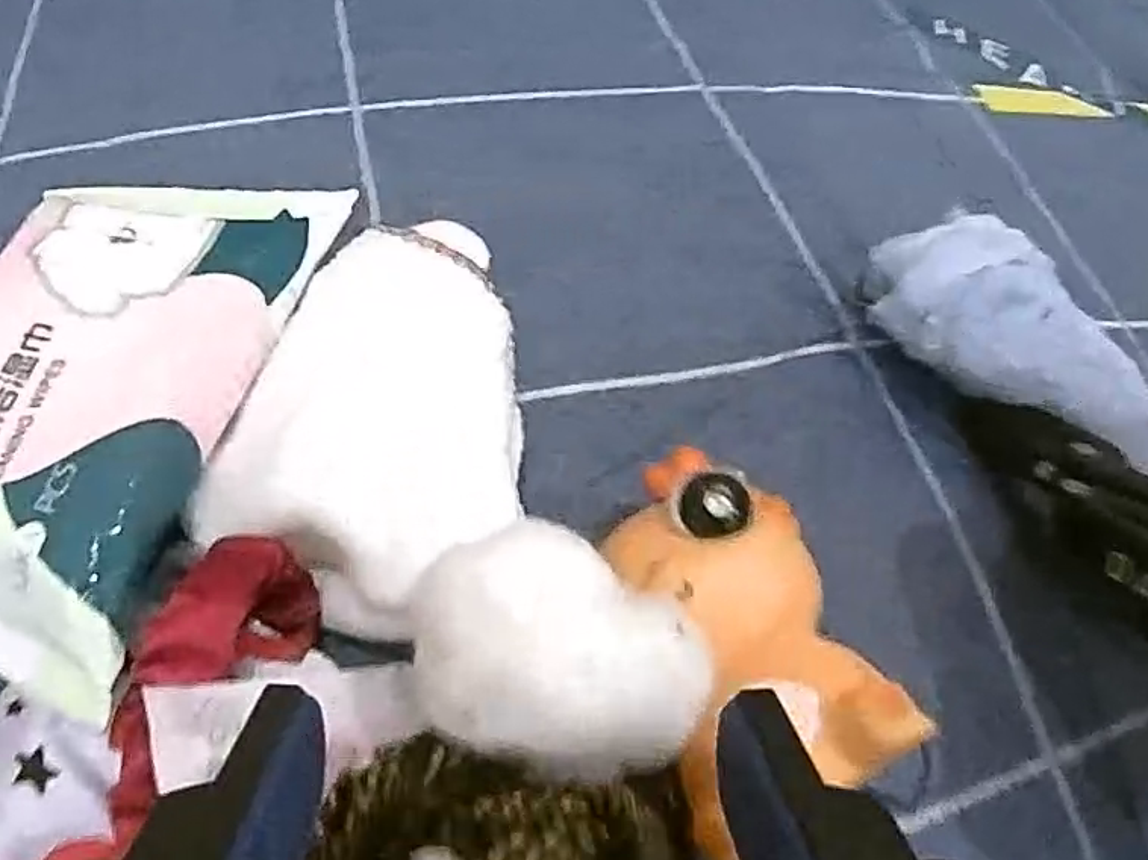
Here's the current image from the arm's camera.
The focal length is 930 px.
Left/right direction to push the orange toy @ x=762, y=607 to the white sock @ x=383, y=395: left.
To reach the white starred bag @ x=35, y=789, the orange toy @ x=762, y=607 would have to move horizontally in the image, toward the left.
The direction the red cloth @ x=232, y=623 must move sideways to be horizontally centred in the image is right.
